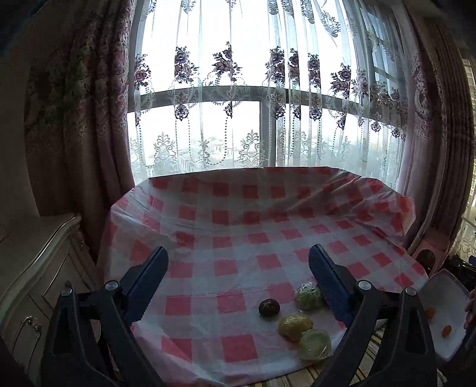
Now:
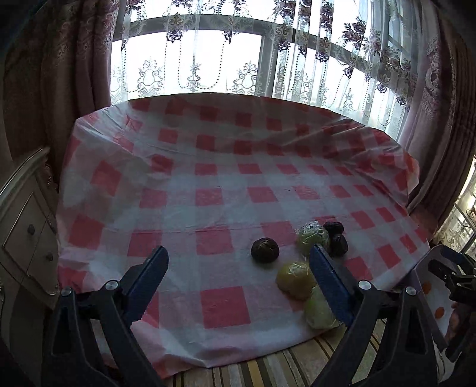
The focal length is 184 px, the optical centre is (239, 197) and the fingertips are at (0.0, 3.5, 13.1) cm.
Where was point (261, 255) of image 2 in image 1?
[266, 312]
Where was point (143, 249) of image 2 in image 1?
[176, 308]
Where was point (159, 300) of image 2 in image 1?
[191, 344]
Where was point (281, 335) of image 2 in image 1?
[281, 366]
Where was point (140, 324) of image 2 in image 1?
[177, 360]
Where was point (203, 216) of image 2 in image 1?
[222, 283]
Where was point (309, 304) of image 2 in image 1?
[300, 344]
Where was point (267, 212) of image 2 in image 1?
[272, 277]
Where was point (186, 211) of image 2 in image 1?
[208, 279]
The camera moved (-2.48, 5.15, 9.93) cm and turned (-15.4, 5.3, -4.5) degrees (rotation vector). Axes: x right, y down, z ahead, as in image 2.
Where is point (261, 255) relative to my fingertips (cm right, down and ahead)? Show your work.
Same point in image 1: (266, 312)
Lens distortion: too large to triangulate
Depth: about 25.5 cm
Right of the camera: about 3.3 cm
Down from the camera: about 8.4 cm
From the fingertips = (right, down, depth) - fingertips = (3.3, 8.4, 25.5) - (0.0, 3.5, 13.1) = (3.3, 4.9, 12.4) cm
If I closed now, would that point be between the fingertips? no
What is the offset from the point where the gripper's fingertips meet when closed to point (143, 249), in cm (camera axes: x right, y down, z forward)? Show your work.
Same point in image 1: (176, 308)
Lens distortion: too large to triangulate
Depth: about 25.4 cm
Right of the camera: about -15.1 cm
Down from the camera: about 8.1 cm
From the fingertips = (right, down, depth) - fingertips = (-15.1, 8.1, 25.4) - (0.0, 3.5, 13.1) = (-15.1, 4.6, 12.3) cm
If I closed now, would that point be between the fingertips? no
